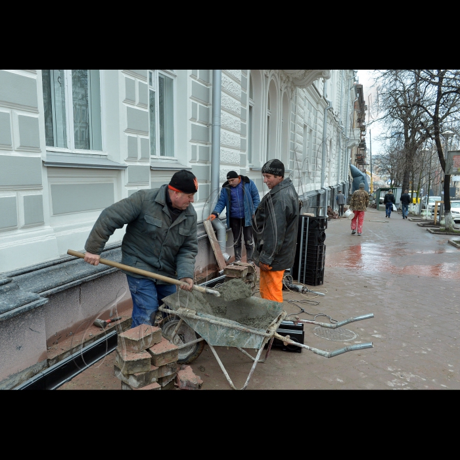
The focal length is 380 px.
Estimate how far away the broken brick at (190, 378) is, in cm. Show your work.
Opposite edges: (176, 380), (202, 380)
True span ≈ 21.3 cm
Apparent span = 202 - 176 = 26 px
Distance = focal length * true span / apparent span = 380 * 21.3 / 26 = 311.3 cm
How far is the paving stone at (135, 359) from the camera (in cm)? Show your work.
Opposite edges: (115, 361), (151, 361)
True span ≈ 25.7 cm
Apparent span = 151 - 115 = 36 px
Distance = focal length * true span / apparent span = 380 * 25.7 / 36 = 271.3 cm
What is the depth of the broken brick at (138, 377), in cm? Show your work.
Opposite edges: (114, 375), (158, 375)
True span ≈ 31.6 cm
Apparent span = 158 - 114 = 44 px
Distance = focal length * true span / apparent span = 380 * 31.6 / 44 = 272.9 cm
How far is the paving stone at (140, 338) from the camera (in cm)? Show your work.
Opposite edges: (117, 346), (161, 331)
True span ≈ 34.7 cm
Apparent span = sqrt((161 - 117)^2 + (346 - 331)^2) = 46 px
Distance = focal length * true span / apparent span = 380 * 34.7 / 46 = 286.7 cm
